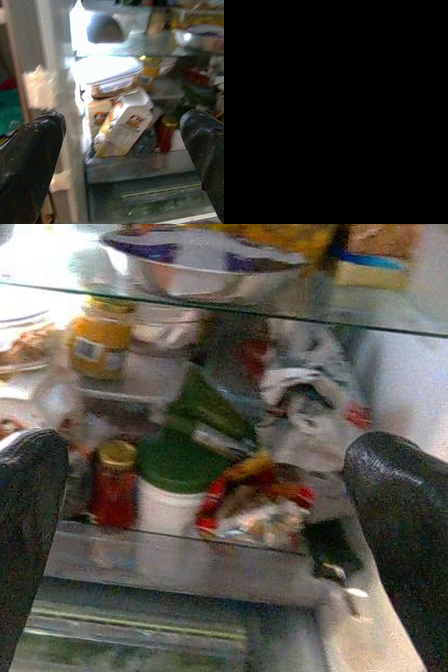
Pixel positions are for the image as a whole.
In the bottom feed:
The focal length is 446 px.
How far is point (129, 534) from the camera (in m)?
0.487
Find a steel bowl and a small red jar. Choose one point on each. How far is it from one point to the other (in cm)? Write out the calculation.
Steel bowl: pixel (189, 280), depth ~ 30.5 cm
Small red jar: pixel (114, 481), depth ~ 45.8 cm
Offset across the image ~ 17.3 cm
Depth offset = 45.8 - 30.5 = 15.3 cm
Distance = sqrt(offset across the image**2 + depth offset**2) = sqrt(17.3**2 + 15.3**2) = 23.1 cm
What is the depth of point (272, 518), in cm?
44.3
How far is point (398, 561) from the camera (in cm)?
8.0
